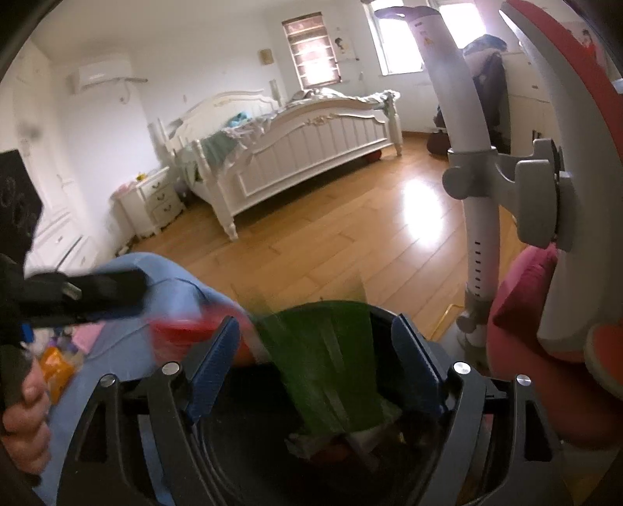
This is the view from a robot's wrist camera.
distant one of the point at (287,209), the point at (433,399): the point at (287,209)
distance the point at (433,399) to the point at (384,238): 1.15 m
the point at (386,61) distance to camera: 2.43 m
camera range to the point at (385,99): 1.87 m
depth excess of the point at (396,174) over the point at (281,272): 0.66 m
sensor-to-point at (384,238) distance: 1.17 m
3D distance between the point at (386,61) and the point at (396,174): 2.23 m
